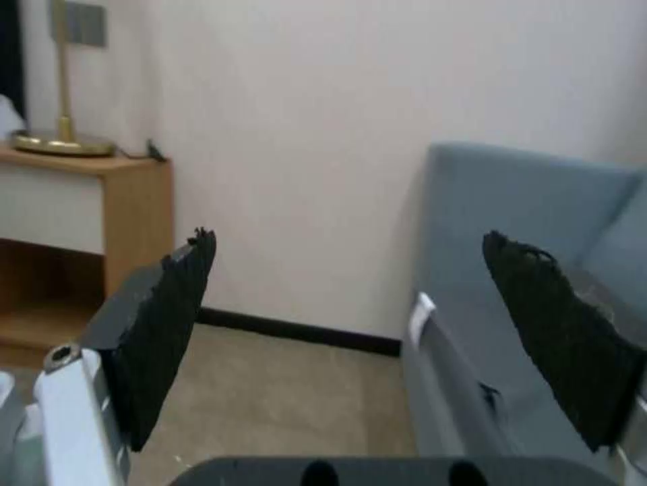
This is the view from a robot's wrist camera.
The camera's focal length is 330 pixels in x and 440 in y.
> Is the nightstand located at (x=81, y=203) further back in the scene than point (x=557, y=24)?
No.
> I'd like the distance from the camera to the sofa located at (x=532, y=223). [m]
I'd estimate 0.89 m.
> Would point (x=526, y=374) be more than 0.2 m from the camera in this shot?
Yes.
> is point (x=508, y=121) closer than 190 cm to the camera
Yes.
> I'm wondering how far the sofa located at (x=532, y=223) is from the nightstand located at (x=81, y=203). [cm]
About 116 cm, straight-line.
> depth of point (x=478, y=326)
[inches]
26 in from the camera.
